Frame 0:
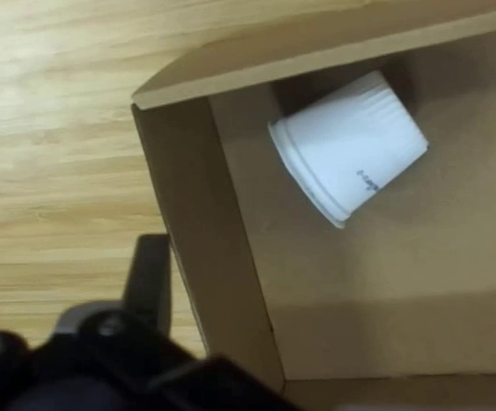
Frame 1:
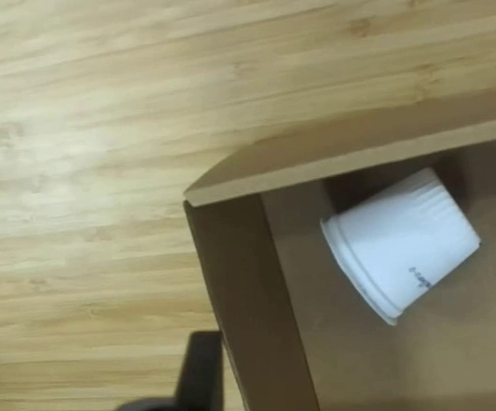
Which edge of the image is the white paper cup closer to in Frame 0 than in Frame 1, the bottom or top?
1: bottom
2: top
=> 2
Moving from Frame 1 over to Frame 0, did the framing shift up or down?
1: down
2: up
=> 1
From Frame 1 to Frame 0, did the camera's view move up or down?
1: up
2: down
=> 2
